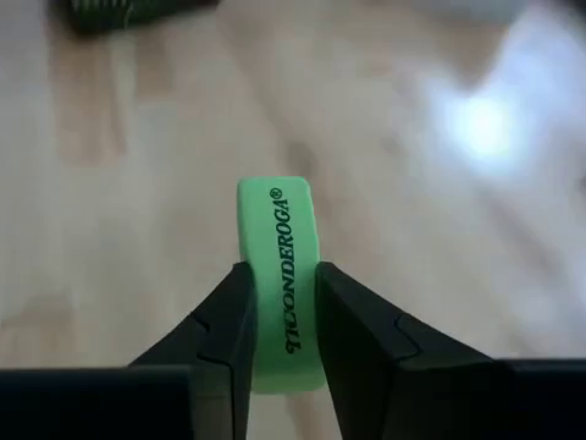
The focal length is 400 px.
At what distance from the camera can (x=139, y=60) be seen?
29.0cm

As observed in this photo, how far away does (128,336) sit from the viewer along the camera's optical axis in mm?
185

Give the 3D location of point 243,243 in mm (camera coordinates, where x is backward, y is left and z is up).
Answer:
(-107, 14, -6)

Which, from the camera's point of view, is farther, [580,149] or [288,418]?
[580,149]

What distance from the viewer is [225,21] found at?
332 millimetres

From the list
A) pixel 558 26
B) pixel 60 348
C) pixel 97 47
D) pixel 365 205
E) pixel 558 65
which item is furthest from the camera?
pixel 558 26

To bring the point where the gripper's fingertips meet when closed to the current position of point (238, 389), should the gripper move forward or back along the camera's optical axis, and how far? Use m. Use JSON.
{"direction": "back", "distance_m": 0.042}

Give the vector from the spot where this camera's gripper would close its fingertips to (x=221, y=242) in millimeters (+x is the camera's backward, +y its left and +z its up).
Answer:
(-111, 40, 5)

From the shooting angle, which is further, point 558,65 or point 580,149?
point 558,65

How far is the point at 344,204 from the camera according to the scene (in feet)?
0.818

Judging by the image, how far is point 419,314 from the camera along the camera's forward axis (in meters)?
0.218

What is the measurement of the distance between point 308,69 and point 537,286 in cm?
21.5

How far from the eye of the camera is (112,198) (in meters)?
0.223

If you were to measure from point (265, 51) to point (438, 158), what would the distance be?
0.514 ft

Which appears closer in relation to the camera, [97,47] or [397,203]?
[397,203]

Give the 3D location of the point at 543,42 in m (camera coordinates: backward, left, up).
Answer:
(-0.386, -0.230, 0.164)

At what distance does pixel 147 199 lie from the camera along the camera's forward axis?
22.7cm

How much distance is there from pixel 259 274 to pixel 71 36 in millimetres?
296

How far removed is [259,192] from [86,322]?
129mm

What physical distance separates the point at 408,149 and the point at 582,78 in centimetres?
20.0

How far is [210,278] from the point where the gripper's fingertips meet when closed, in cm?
10.9

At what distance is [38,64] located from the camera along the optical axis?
27.2cm

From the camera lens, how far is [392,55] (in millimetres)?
340

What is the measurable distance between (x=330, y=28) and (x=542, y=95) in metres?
0.182

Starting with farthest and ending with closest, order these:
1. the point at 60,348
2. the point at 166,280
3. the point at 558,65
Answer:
the point at 558,65, the point at 166,280, the point at 60,348

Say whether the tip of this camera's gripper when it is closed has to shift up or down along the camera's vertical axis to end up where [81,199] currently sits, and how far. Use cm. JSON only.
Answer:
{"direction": "up", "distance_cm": 3.0}

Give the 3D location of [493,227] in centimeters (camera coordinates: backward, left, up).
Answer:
(-25.8, -12.3, -0.5)
